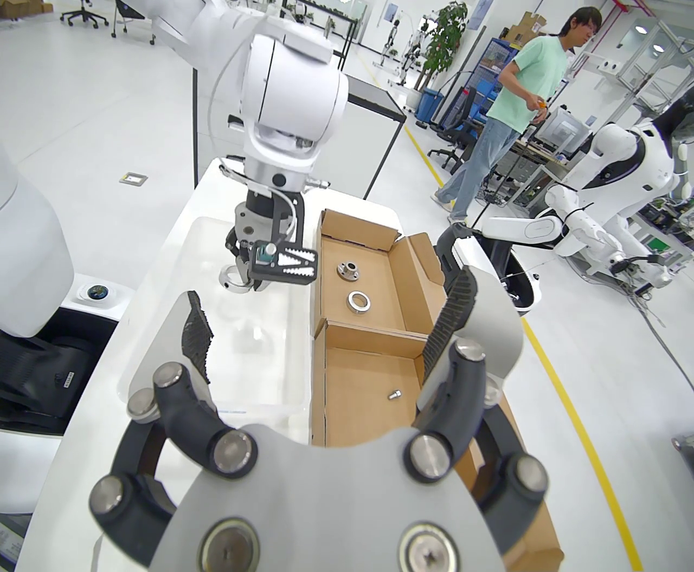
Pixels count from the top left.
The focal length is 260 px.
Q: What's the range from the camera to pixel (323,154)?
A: 104.0 cm.
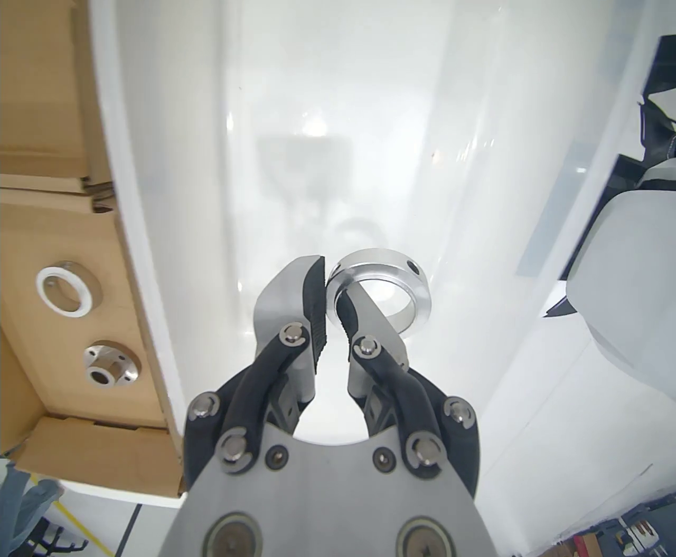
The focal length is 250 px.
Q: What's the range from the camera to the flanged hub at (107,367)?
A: 23.2 cm.
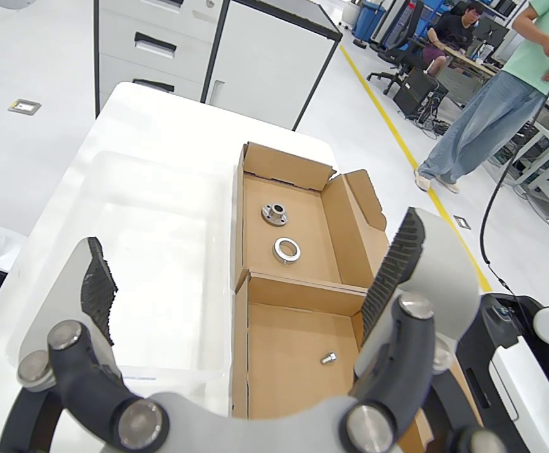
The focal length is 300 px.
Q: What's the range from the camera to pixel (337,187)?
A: 68.8 cm.
